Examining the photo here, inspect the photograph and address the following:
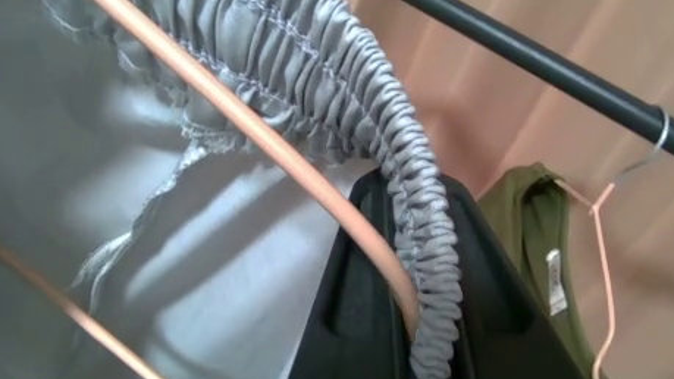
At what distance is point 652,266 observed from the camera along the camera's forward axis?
1.754 ft

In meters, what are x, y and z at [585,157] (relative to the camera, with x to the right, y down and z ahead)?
(0.283, -0.036, 0.527)

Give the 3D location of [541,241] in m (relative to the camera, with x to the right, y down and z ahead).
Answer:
(0.187, 0.048, 0.423)

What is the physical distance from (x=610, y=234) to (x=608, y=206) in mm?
37

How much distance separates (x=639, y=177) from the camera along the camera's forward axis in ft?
1.66

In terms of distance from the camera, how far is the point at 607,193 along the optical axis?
0.51 m

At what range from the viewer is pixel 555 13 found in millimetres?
472

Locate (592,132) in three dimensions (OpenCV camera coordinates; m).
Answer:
(0.284, -0.063, 0.513)

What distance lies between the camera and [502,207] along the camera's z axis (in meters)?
0.51

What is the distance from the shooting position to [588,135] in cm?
51.7

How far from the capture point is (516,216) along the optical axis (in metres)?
0.47

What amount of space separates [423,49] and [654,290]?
401mm

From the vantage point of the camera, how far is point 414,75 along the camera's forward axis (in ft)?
1.95

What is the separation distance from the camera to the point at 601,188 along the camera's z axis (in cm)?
53.0
